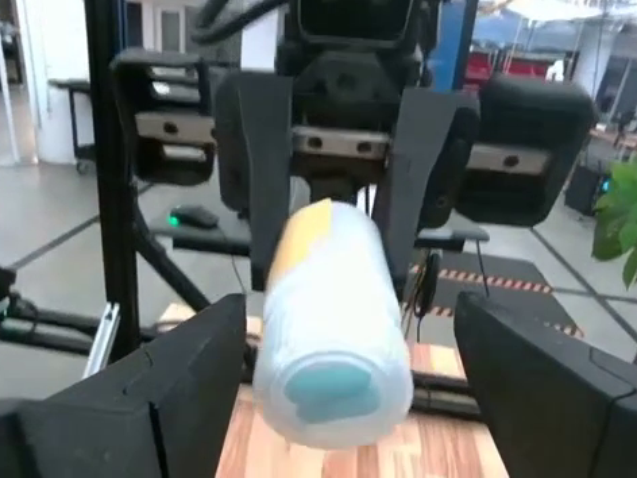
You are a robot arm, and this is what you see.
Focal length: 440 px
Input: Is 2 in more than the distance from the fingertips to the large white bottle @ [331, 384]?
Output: yes
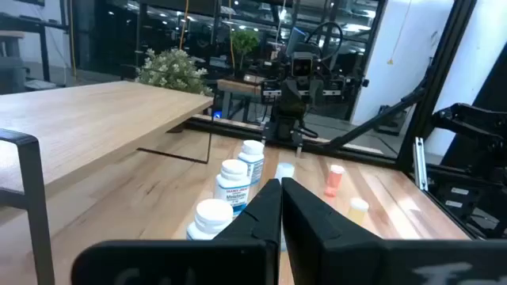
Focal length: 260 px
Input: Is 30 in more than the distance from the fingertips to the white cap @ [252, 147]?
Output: yes
